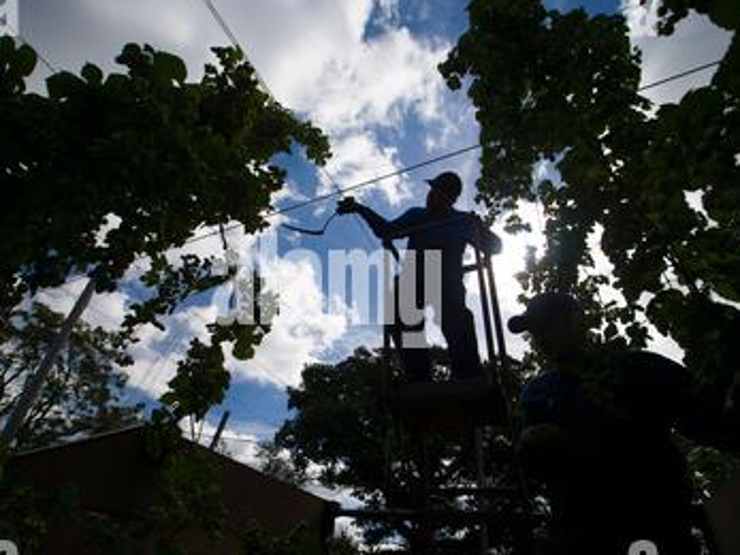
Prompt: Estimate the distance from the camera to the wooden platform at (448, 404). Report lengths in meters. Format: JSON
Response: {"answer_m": 4.50}

